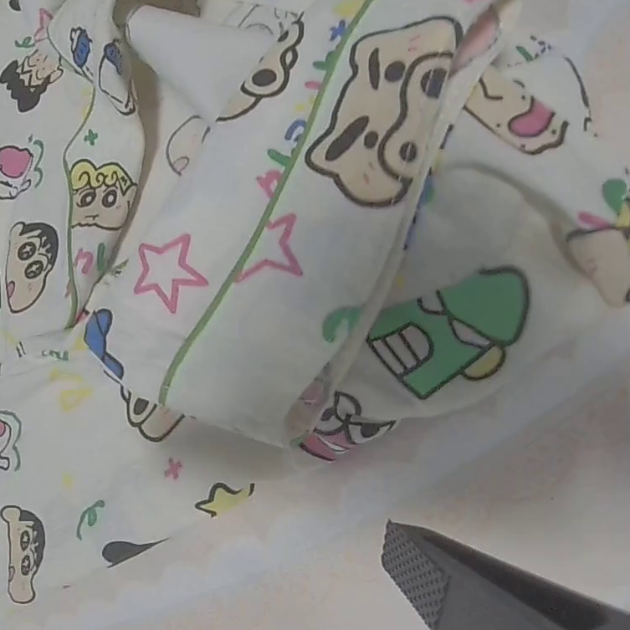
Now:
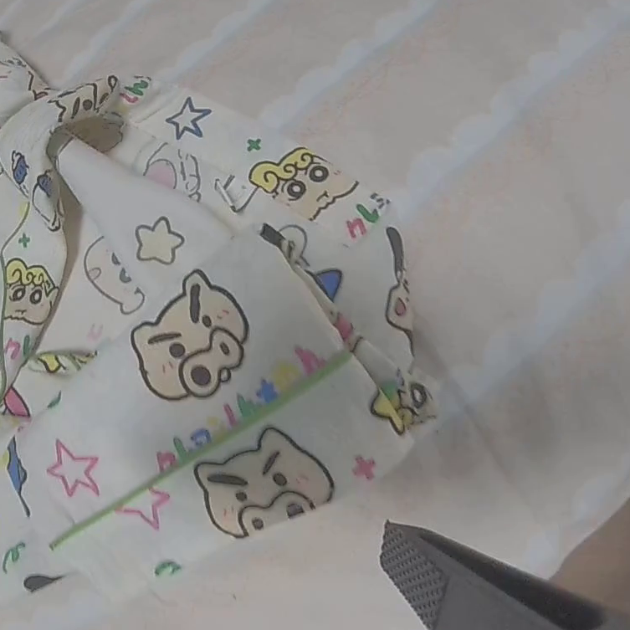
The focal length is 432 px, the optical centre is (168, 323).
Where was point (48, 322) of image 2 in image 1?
[126, 226]
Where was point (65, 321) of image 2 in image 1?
[147, 218]
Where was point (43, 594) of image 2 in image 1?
[127, 567]
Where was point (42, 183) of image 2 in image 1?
[110, 55]
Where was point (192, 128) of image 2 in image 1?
out of view
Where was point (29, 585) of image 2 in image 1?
[110, 555]
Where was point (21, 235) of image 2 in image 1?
[87, 132]
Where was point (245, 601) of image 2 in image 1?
hidden
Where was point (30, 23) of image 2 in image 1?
out of view
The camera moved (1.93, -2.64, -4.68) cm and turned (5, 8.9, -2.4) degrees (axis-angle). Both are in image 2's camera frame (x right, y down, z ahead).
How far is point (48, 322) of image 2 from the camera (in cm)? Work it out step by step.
In image 1: (126, 226)
Lens distortion: small
Without the rotation = (126, 226) rotated by (-5, -8.9, 2.4) degrees = (61, 260)
Disparity in y = 260 - 322 = -62 px
Pixels from centre = 260 - 323 = -63 px
Depth = (focal length · move down - pixels from centre · move ahead) / disparity = (432 · (-2.64) - (-63) · (-4.68)) / (-62) = (-1140.48 - 294.84) / (-62) = -1435.32 / (-62) = 23.2 cm
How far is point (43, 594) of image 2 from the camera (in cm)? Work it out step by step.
In image 1: (127, 567)
Lens distortion: too large to triangulate
Depth by eye ≈ 20.3 cm
